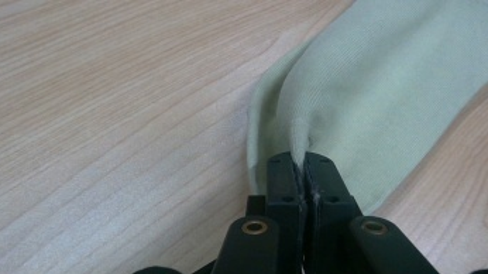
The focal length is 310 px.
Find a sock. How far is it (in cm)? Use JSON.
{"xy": [360, 98], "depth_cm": 12.3}
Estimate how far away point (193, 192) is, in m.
0.121
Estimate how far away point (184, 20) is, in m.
0.150
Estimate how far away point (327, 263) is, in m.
0.078
